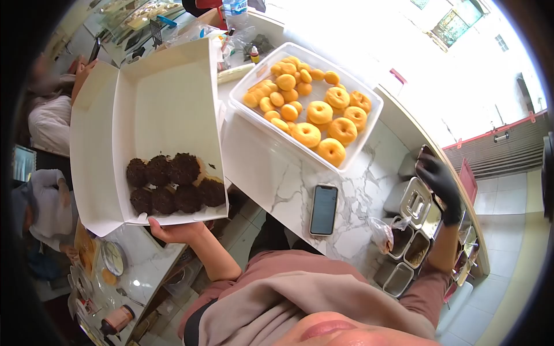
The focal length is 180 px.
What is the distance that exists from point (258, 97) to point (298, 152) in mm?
205

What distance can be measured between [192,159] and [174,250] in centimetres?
40.9

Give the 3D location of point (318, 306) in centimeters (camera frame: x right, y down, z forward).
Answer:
(3.2, 11.7, 12.9)

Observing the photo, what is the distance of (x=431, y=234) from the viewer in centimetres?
46.1

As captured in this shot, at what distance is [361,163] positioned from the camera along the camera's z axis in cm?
55.0

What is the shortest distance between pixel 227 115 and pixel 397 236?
0.720 meters

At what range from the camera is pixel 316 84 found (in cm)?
50.1

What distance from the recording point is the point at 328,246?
515 mm

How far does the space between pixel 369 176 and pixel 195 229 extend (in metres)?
0.530

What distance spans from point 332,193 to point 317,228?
0.113m

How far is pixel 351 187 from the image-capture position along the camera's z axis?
0.540 meters

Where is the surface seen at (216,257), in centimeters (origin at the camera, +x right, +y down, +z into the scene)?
(-13.1, 15.3, 30.2)

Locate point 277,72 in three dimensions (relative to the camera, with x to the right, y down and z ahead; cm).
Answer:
(-2.0, -31.9, 46.8)

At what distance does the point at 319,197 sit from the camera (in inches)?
20.31

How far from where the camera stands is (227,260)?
1.077 ft

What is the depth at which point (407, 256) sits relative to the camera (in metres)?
0.513

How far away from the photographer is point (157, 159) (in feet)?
0.739
